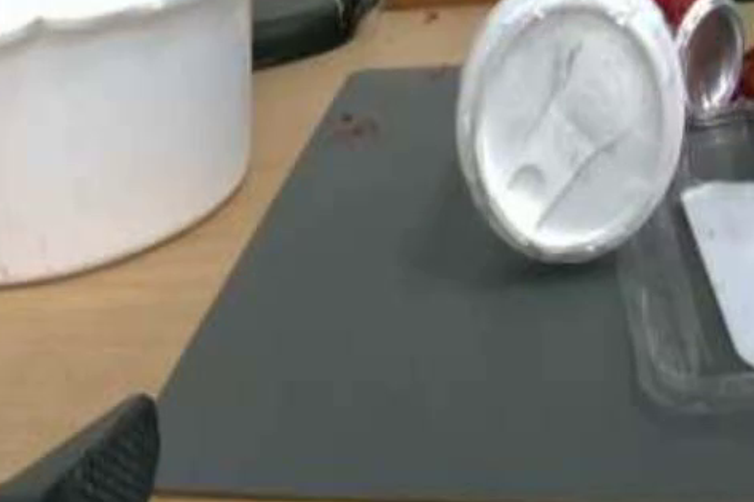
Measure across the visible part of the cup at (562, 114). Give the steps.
True size ≈ 8.7 cm
Edge pixels: (455, 114), (686, 114)
Size in pixels = 686 - 455 = 231 px
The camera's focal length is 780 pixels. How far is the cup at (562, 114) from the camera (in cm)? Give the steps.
Distance from the camera = focal length · true size / size in pixels = 780 · 8.7 / 231 = 29.4 cm
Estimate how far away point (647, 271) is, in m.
0.304
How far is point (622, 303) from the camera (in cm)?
29.5
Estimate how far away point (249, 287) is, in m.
0.341
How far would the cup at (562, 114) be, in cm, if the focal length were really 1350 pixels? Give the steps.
Distance from the camera = focal length · true size / size in pixels = 1350 · 8.7 / 231 = 50.8 cm
